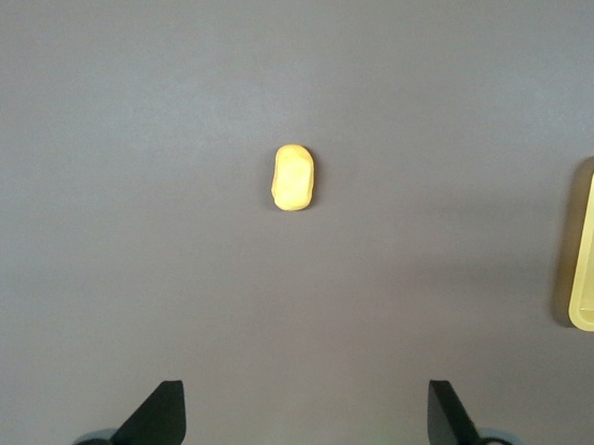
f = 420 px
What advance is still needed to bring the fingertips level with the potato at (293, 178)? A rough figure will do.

0.41 m

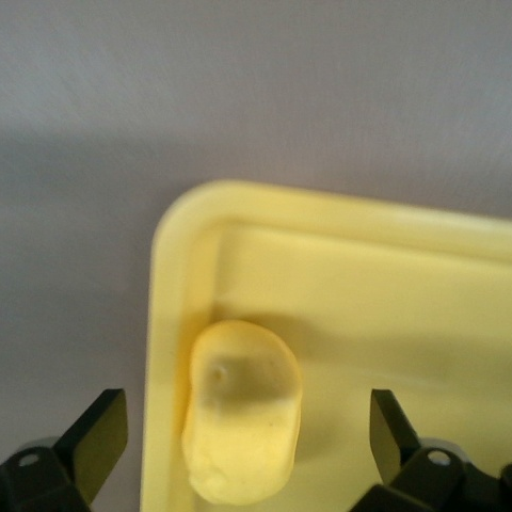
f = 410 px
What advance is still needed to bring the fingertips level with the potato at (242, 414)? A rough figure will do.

0.03 m

